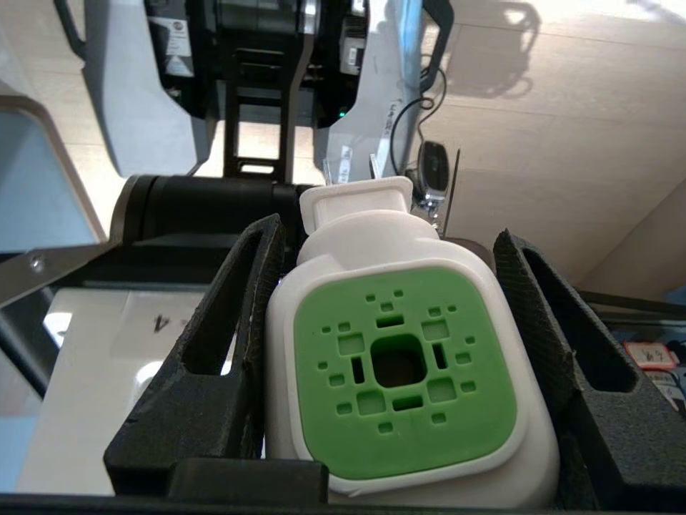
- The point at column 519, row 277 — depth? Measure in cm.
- Approx. 10.6 centimetres
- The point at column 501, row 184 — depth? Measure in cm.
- Approx. 134.1 centimetres
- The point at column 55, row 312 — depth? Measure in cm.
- Approx. 29.1 centimetres
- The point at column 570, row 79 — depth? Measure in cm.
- Approx. 105.4 centimetres
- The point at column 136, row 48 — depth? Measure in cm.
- Approx. 70.5 centimetres
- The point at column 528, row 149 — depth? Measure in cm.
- Approx. 122.6 centimetres
